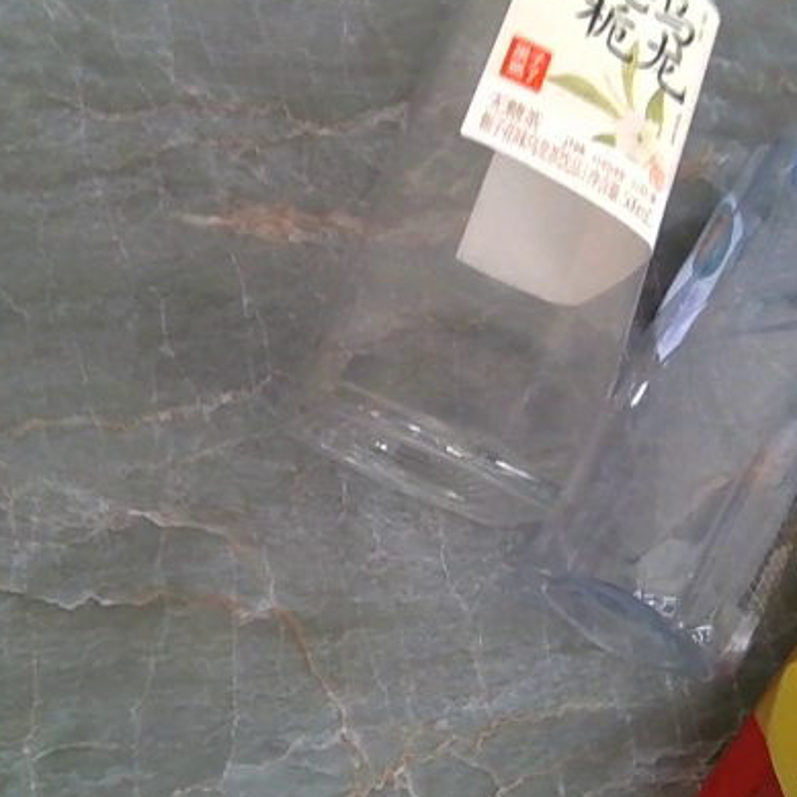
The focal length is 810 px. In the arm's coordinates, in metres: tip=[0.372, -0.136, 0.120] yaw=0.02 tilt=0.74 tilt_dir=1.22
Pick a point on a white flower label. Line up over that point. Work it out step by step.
White flower label: at (586, 95)
Where the gripper would land: (234, 641)
Offset right in the picture ~ 0.074 m
Offset up in the picture ~ 0.128 m
Picture right, in the arm's axes = (cos(yaw), sin(yaw)) = (cos(0.02), sin(0.02)) = (1.000, 0.020)
Picture up, in the arm's axes = (-sin(yaw), cos(yaw)) = (-0.020, 1.000)
Move = offset right * picture right + offset up * picture up = 0.074 * (1.000, 0.020) + 0.128 * (-0.020, 1.000) = (0.071, 0.129) m
Goal = tip + move = (0.372, -0.136) + (0.071, 0.129) = (0.443, -0.007) m
Length of the move = sqrt(0.071**2 + 0.129**2) = 0.147 m
Lined up to begin with (within 0.02 m)? 0.147 >= 0.02, so no
